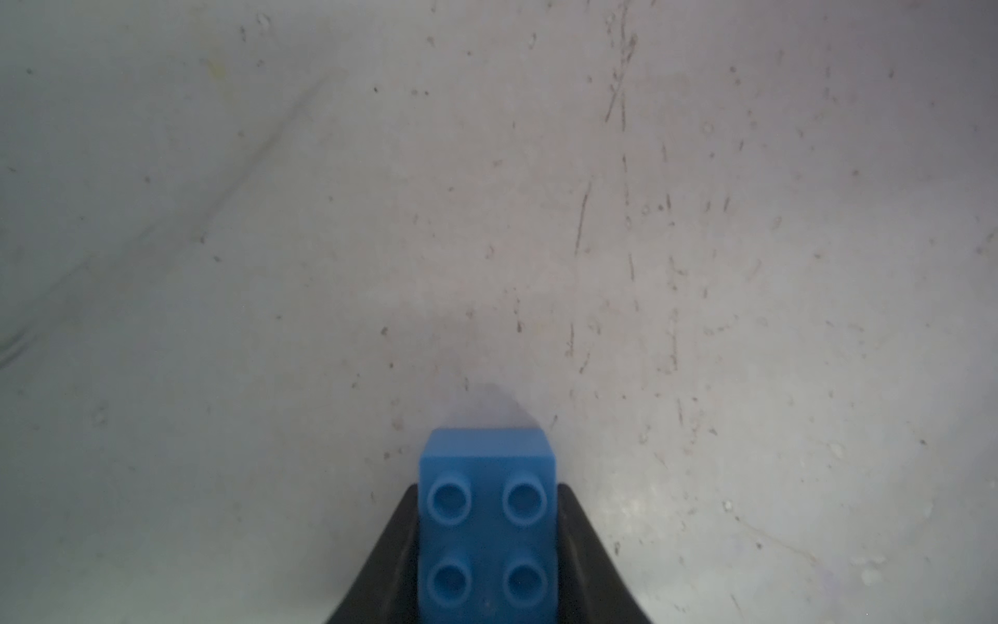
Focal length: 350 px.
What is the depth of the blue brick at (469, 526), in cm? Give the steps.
Actual span ≈ 3.1 cm
Endpoints: (419, 526), (555, 526)
Span in the image = 555 − 419 = 136 px
Depth = focal length × actual span ÷ span in the image = 350 × 3.1 ÷ 136 = 8.0 cm
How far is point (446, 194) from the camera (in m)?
0.098
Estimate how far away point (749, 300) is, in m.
0.101
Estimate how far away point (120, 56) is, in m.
0.096
